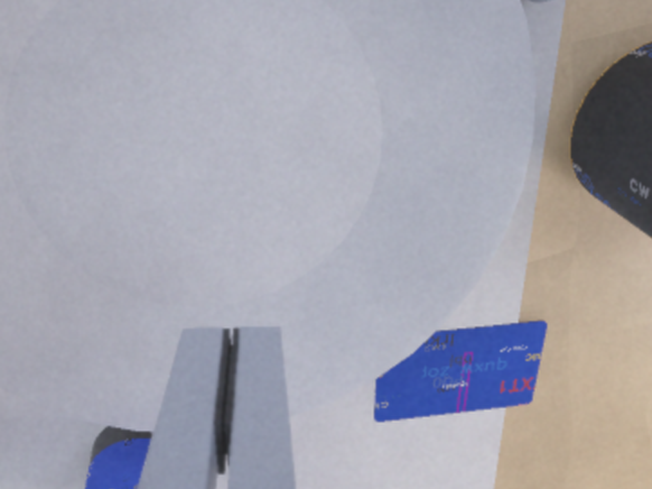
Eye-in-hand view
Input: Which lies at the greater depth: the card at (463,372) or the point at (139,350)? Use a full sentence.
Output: Of the two, the card at (463,372) and the point at (139,350), the farther is the card at (463,372).
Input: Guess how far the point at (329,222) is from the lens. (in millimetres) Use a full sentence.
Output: The point at (329,222) is at a depth of 268 millimetres.
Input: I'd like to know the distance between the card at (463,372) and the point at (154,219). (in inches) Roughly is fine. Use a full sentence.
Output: The segment joining the card at (463,372) and the point at (154,219) has a length of 7 inches.
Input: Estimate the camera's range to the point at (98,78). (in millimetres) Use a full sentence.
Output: From where the picture was taken, the point at (98,78) is about 222 millimetres away.
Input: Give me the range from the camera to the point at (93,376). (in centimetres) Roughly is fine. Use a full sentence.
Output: The point at (93,376) is at a depth of 27 centimetres.
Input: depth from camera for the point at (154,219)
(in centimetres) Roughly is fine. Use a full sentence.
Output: The point at (154,219) appears at a camera distance of 25 centimetres.
